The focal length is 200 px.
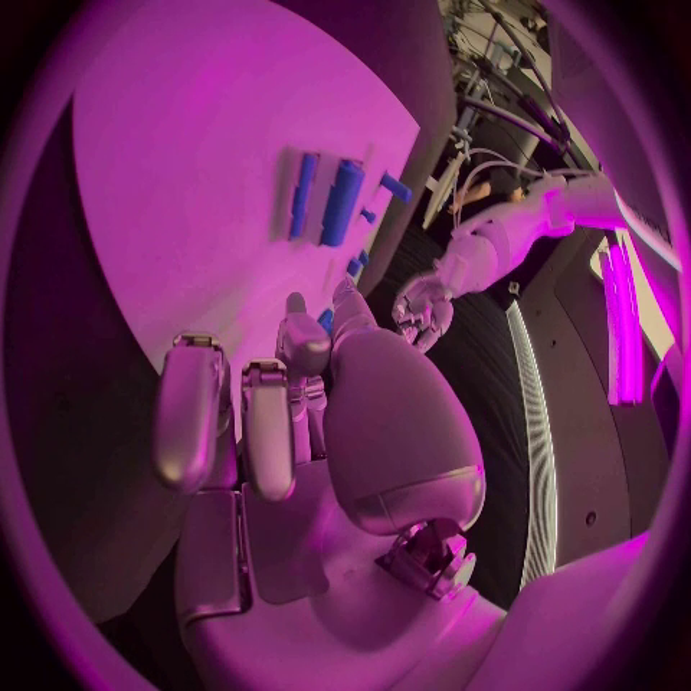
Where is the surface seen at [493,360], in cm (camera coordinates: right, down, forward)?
(163.8, 13.9, 169.3)

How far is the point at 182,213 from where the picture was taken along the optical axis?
67 mm

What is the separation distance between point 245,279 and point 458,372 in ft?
5.489

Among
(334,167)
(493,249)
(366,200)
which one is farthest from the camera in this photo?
(493,249)

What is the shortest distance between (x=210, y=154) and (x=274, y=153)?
0.041m

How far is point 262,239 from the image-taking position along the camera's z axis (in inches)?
5.00

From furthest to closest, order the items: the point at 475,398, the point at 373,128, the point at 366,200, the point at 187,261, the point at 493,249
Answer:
the point at 475,398 → the point at 493,249 → the point at 366,200 → the point at 373,128 → the point at 187,261

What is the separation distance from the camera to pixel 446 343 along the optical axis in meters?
1.529

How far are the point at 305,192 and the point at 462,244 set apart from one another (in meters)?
0.321

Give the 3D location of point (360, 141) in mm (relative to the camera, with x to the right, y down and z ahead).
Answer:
(19, -156, 146)

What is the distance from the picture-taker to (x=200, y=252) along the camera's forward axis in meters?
0.088

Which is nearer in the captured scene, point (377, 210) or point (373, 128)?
point (373, 128)

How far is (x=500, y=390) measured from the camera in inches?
59.50

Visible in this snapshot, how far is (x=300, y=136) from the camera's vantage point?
0.097m

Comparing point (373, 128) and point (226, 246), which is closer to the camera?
point (226, 246)

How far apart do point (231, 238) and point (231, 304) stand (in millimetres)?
45

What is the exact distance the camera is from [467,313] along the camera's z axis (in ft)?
6.292

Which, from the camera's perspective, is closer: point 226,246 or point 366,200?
point 226,246

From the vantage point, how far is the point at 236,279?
0.126 meters

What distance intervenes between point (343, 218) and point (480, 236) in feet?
1.019

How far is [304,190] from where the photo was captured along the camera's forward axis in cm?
11.6

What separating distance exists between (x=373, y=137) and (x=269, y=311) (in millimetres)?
184

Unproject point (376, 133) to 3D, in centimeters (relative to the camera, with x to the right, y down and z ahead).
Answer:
(3.8, -17.9, 15.5)
